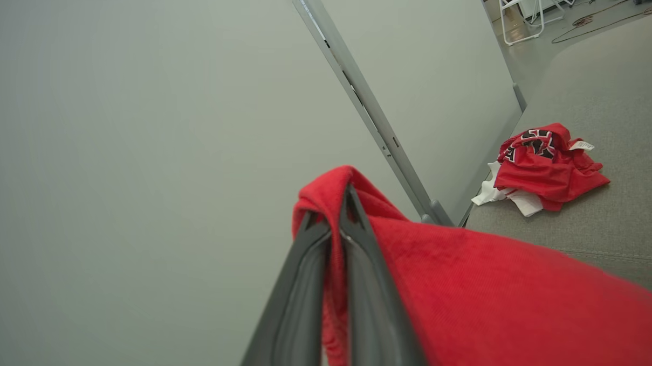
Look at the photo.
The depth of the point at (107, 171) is 40cm.
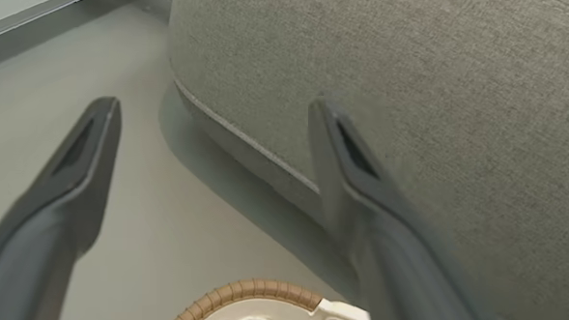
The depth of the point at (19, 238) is 7cm.
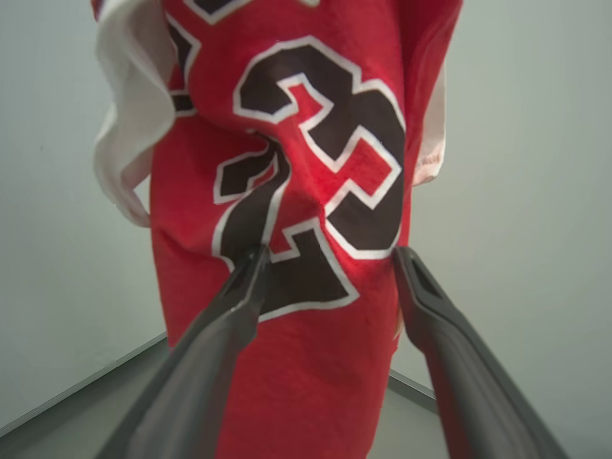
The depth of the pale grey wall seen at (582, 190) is 44cm.
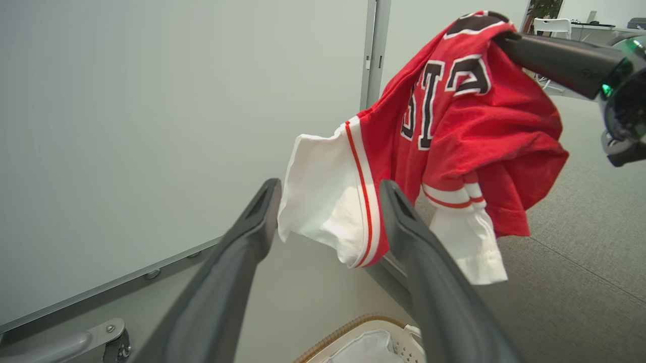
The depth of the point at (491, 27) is 15cm.
